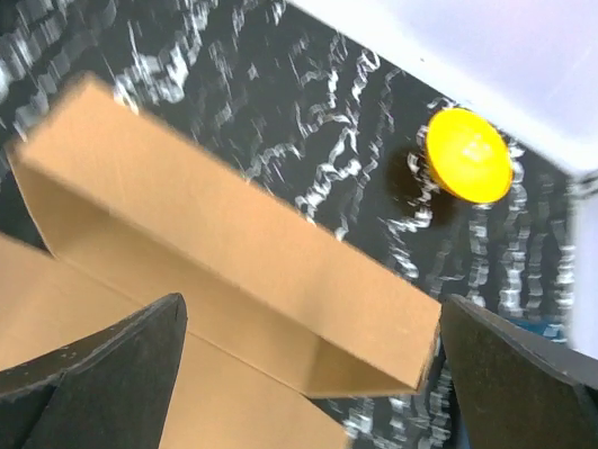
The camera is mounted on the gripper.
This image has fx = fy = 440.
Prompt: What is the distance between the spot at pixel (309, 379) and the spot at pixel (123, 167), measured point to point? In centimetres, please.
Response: About 27.5 cm apart.

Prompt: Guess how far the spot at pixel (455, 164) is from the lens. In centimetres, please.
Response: Approximately 54.5 cm.

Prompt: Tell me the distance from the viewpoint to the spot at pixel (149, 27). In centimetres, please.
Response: Estimated at 49.1 cm.

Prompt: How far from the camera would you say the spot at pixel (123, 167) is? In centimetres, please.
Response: 24.4 cm or so.

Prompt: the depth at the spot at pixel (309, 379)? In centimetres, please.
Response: Approximately 42.1 cm.

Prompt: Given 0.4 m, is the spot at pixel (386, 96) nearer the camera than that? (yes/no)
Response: no

